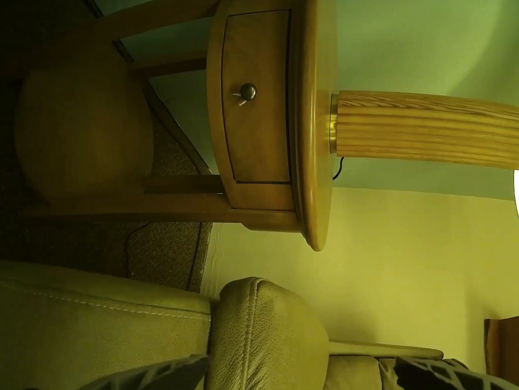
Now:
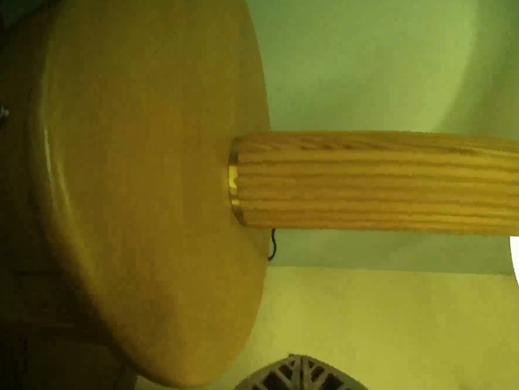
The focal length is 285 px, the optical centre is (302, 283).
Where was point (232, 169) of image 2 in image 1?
[333, 117]
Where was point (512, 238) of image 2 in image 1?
[515, 172]
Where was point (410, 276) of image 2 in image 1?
[433, 197]
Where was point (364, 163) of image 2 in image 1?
[418, 118]
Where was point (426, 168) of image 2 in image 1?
[456, 124]
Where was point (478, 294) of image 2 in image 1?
[491, 216]
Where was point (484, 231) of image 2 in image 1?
[491, 164]
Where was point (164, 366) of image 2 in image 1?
[316, 233]
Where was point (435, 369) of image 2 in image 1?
[448, 276]
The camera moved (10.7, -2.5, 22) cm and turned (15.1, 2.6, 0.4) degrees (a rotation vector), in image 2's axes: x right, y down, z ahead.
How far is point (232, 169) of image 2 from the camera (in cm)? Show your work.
Same point in image 1: (333, 117)
Lens distortion: too large to triangulate
Depth ~ 31.7 cm
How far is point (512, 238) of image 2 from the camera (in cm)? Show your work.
Same point in image 1: (515, 172)
Lens distortion: too large to triangulate
Depth ~ 53.3 cm
